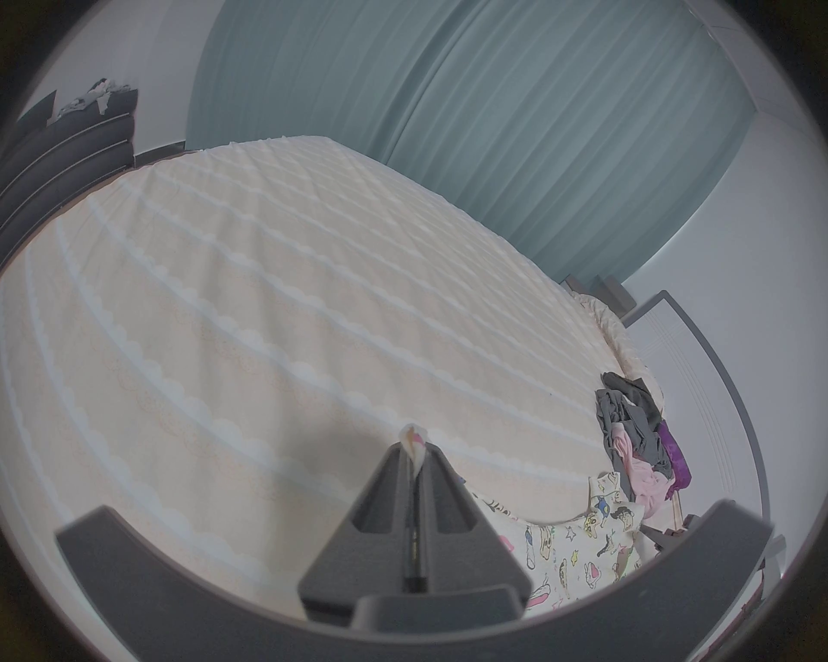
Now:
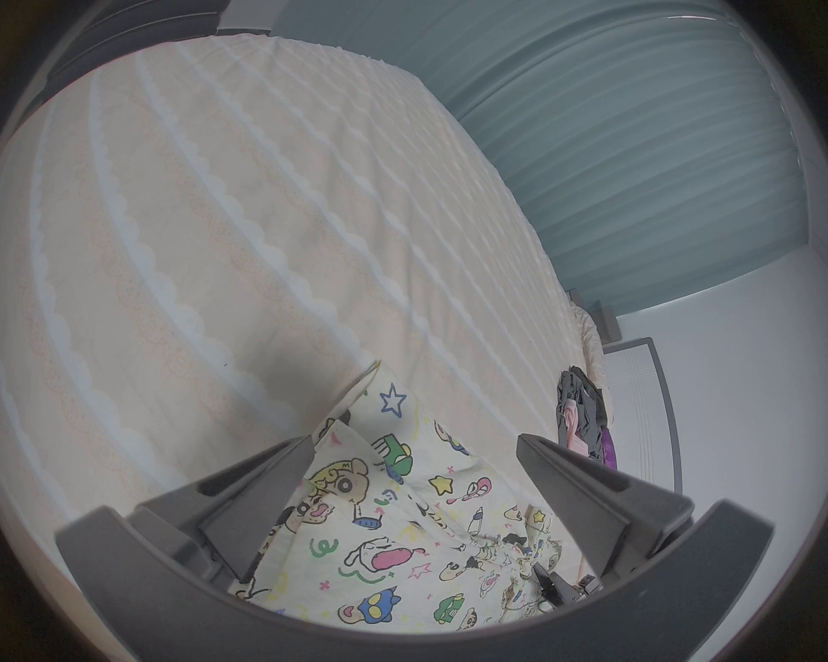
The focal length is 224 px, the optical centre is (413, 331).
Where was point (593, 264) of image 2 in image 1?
[578, 243]
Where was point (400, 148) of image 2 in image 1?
[305, 241]
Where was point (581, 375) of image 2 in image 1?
[616, 382]
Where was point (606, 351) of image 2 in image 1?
[627, 324]
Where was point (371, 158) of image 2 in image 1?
[261, 286]
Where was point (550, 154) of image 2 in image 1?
[490, 155]
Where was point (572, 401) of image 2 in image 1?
[618, 424]
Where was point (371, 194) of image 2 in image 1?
[264, 349]
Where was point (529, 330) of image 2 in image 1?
[543, 379]
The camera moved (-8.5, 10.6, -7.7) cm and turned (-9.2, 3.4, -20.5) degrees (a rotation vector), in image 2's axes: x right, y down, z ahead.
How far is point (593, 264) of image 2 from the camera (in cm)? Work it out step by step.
Same point in image 1: (578, 243)
Lens distortion: too large to triangulate
Estimated depth ≈ 119.7 cm
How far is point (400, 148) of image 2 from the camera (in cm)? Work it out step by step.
Same point in image 1: (305, 241)
Lens distortion: too large to triangulate
Estimated depth ≈ 33.1 cm
